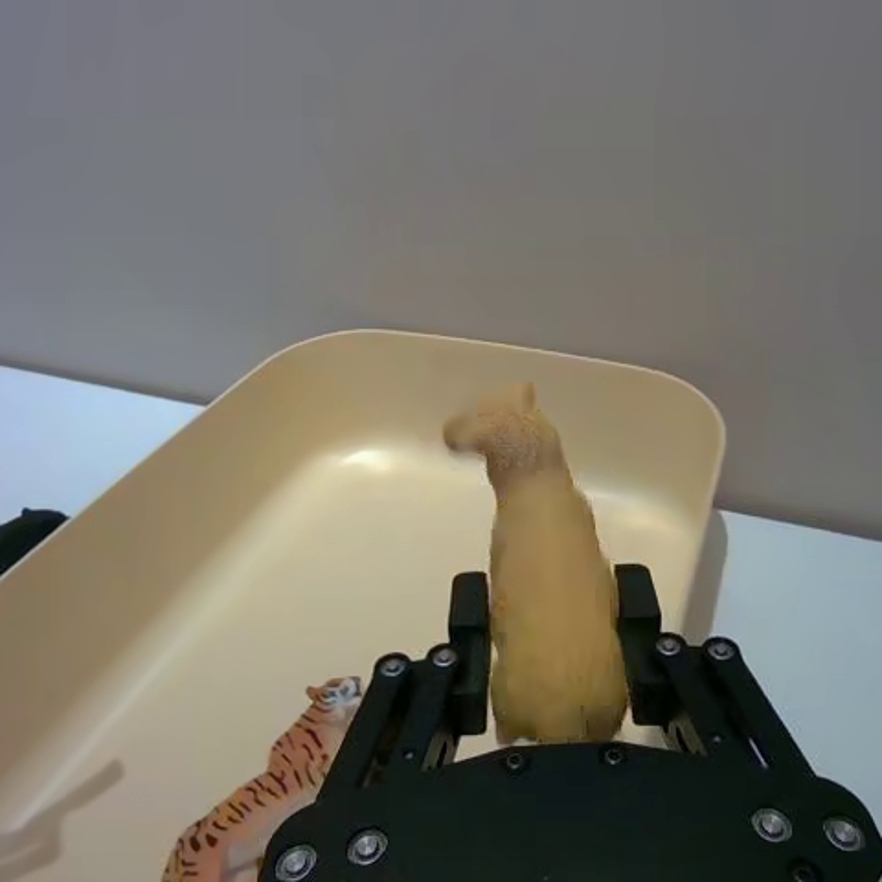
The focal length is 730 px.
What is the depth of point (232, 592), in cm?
36.6
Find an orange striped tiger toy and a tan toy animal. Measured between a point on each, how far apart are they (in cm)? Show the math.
Orange striped tiger toy: at (228, 840), depth ≈ 25.1 cm
Tan toy animal: at (559, 678), depth ≈ 14.8 cm
Difference across the image ≈ 14.4 cm
Depth difference = 25.1 − 14.8 = 10.3 cm
Distance = √(difference across the image² + depth difference²) = √(14.4² + 10.3²) = 17.7 cm
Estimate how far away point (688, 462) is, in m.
0.36
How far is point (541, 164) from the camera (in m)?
0.31
